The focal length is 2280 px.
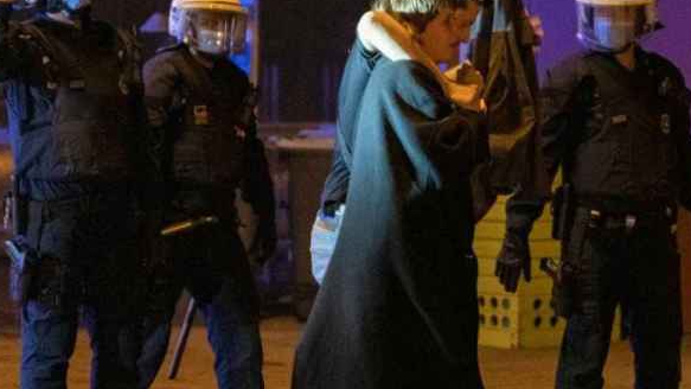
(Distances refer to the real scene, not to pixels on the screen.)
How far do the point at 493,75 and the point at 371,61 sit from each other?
3.14ft

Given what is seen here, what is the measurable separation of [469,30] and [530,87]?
43.5 inches

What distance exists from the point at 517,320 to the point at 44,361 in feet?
18.3

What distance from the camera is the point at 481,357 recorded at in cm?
1368

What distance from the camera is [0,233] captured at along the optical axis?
18.7 metres

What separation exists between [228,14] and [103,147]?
1296 mm

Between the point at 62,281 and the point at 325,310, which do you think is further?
the point at 62,281

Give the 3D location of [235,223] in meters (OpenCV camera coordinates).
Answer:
(-0.47, 0.12, 9.78)

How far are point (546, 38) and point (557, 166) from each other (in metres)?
5.23

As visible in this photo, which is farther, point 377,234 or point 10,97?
point 10,97

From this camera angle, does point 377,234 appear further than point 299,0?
No

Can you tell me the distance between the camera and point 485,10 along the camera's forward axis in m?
8.26

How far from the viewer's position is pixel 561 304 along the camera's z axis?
30.4 ft

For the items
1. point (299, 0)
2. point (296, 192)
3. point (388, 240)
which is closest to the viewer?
point (388, 240)

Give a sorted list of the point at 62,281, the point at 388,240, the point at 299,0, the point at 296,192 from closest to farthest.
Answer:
the point at 388,240 < the point at 62,281 < the point at 296,192 < the point at 299,0

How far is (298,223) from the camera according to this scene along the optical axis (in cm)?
1517

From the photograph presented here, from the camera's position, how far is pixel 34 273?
8707mm

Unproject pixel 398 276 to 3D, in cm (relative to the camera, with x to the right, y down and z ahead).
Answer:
(16, 25, 705)

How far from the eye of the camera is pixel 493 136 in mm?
8167

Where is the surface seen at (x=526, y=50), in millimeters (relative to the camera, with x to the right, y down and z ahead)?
(700, -556, 8796)

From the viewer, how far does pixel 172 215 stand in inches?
380

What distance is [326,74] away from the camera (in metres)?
20.3

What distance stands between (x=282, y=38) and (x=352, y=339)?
1308 centimetres
